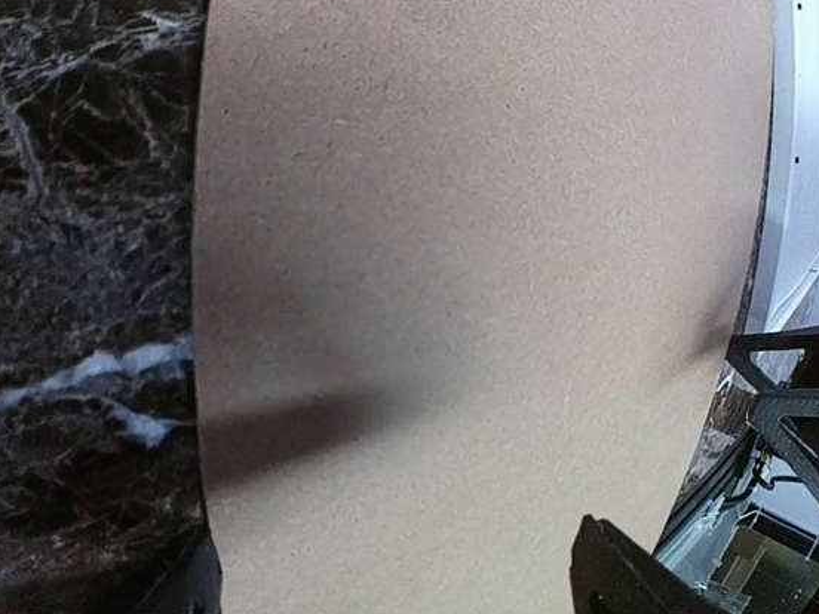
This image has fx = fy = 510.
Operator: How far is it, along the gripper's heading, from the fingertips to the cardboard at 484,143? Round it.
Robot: Around 5 cm to go.
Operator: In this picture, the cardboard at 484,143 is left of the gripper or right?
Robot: For the cardboard at 484,143, it's right.
